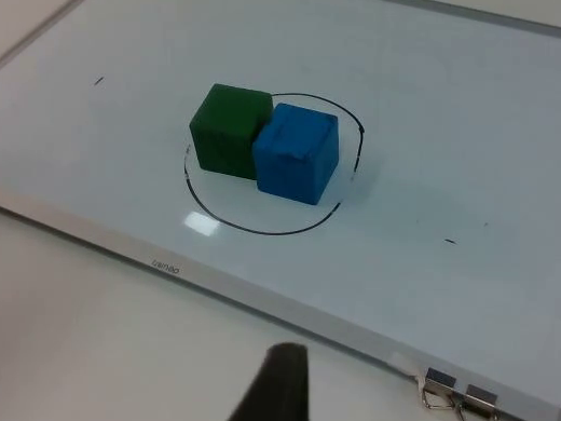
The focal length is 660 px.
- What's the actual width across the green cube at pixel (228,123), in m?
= 0.050
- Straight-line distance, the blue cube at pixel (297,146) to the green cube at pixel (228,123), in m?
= 0.058
